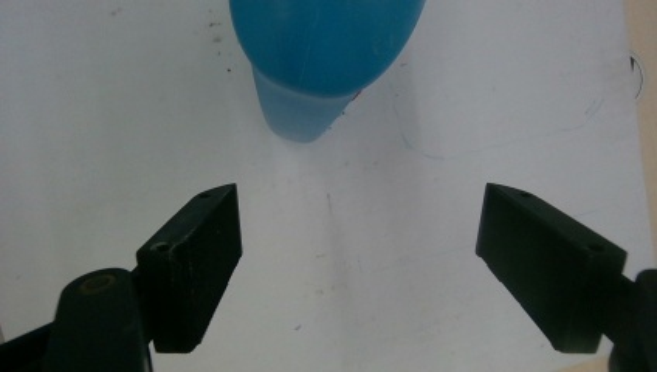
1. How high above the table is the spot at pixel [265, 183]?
Relative to the table, the height of the spot at pixel [265, 183] is 0.000 m.
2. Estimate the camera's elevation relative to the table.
The camera is 0.246 m above the table.
